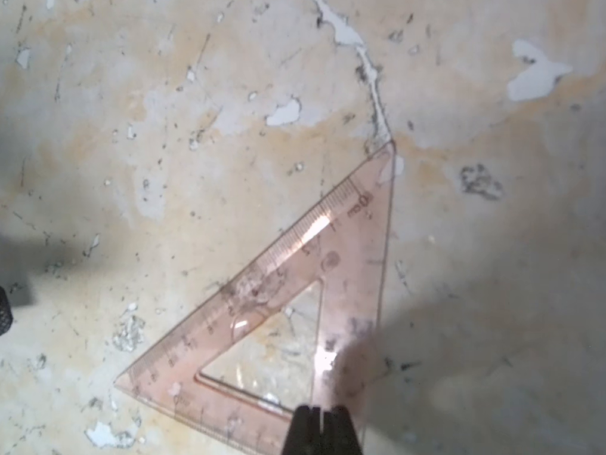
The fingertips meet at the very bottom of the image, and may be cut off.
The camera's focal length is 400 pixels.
- How far left or right of the fingertips is the stencil ruler located at (333, 247)?
- Right 4 millimetres.
- Need the vertical delta between the gripper's pointing axis and the stencil ruler located at (333, 247) in gripper coordinates.
- Up 30 millimetres.
- Project the fingertip-to-stencil ruler located at (333, 247) vector onto the approach axis: how long is it?
- 27 millimetres.
